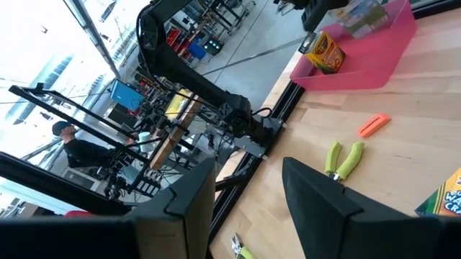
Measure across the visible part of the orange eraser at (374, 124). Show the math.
Actual span ~ 5.6 cm
Endpoints: (360, 135), (386, 115)
Span in pixels = sqrt((386 - 360)**2 + (135 - 115)**2) = 33 px
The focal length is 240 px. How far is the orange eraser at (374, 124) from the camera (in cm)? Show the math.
Depth = focal length * actual span / span in pixels = 240 * 5.6 / 33 = 40.7 cm
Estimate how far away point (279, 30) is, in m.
3.680
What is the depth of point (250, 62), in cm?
391.2
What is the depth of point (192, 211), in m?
0.066
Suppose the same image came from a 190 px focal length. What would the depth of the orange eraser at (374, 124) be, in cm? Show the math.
Depth = focal length * actual span / span in pixels = 190 * 5.6 / 33 = 32.2 cm
